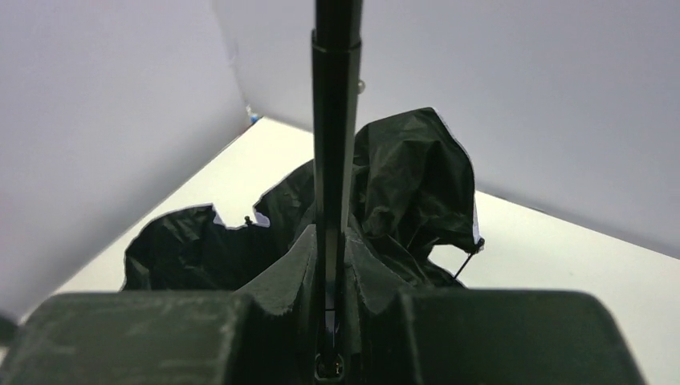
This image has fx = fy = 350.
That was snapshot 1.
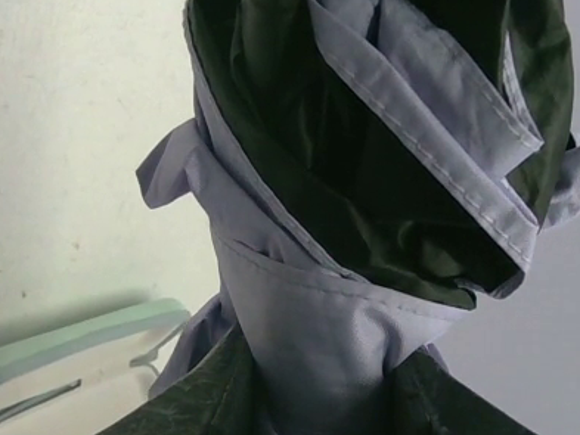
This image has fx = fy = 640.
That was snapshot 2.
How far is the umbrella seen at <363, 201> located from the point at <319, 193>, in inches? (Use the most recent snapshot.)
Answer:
0.3 inches
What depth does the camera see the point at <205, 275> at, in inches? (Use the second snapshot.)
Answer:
22.7 inches
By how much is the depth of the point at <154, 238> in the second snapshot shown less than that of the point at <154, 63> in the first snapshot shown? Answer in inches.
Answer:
4.0 inches
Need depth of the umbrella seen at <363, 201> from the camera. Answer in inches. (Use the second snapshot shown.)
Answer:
3.9 inches
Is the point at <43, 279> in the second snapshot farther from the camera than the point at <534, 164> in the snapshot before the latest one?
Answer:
no
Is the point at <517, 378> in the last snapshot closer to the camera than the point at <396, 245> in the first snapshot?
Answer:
no
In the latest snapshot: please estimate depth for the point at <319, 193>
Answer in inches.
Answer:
3.9 inches
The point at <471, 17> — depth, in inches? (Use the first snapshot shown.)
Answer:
16.6 inches
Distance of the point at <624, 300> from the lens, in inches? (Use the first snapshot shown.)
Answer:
17.6 inches
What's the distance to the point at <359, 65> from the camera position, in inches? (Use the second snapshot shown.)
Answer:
3.7 inches
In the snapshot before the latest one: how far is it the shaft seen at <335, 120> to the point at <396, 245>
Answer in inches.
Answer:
7.2 inches
